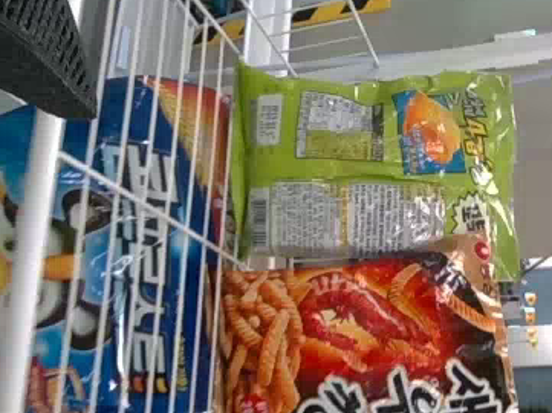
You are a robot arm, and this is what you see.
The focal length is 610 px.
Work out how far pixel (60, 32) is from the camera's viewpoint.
The depth is 148mm.
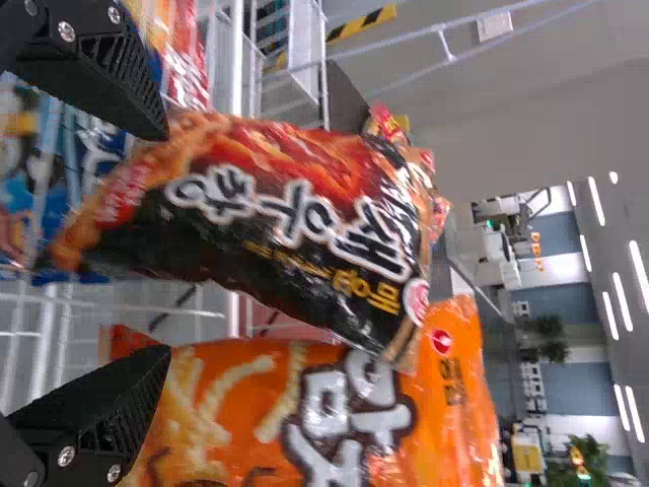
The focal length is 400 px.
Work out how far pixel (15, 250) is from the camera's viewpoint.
The depth is 293mm.
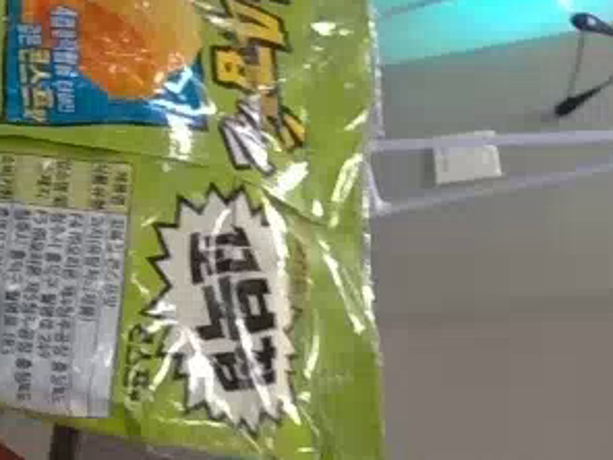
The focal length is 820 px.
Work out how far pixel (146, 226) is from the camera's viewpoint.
The depth is 180mm.
